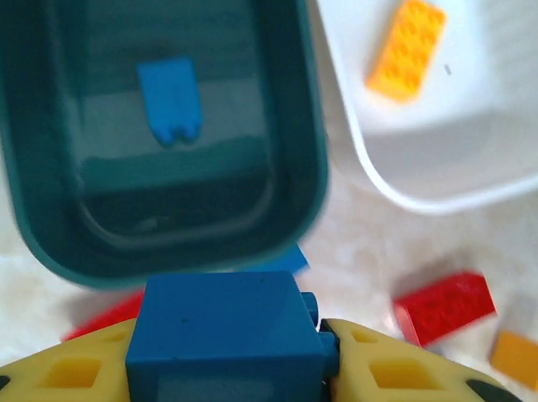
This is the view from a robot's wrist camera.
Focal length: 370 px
Looking at the picture, what's the actual width of the orange-yellow cube @ 400,72, in cm? Return JSON. -> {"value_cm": 3.3}
Check which of the orange-yellow cube @ 400,72 and the blue lego @ 227,349 is farther from the camera. Return JSON. -> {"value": "orange-yellow cube"}
Along whichever side is longest, how long is the orange-yellow cube @ 400,72, in cm? Return JSON. -> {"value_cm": 6.7}
